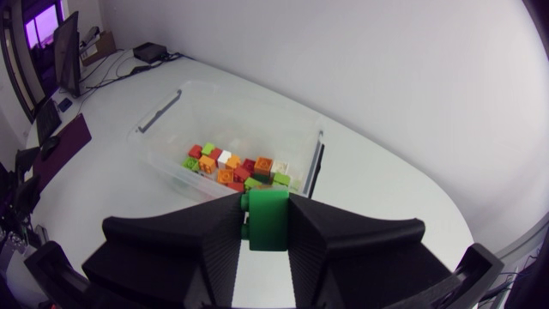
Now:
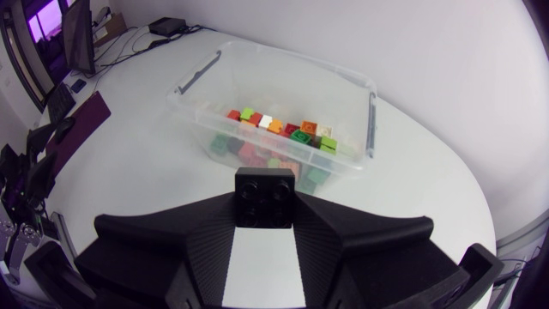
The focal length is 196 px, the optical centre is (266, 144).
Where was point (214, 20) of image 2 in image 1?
[193, 48]
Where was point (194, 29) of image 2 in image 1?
[173, 57]
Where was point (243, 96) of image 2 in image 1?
[205, 132]
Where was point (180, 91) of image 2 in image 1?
[140, 131]
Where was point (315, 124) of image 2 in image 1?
[270, 160]
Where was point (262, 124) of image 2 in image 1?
[220, 160]
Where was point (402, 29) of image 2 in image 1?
[370, 57]
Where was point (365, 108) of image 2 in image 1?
[314, 147]
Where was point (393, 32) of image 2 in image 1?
[360, 61]
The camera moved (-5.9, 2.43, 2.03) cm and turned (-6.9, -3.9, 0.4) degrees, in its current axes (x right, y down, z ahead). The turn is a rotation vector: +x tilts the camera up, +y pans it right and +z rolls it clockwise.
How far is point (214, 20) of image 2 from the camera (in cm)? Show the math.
In image 1: (193, 48)
Lens distortion: too large to triangulate
Depth ≈ 72.8 cm
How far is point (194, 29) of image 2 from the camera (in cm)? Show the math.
In image 1: (173, 57)
Lens distortion: too large to triangulate
Depth ≈ 77.7 cm
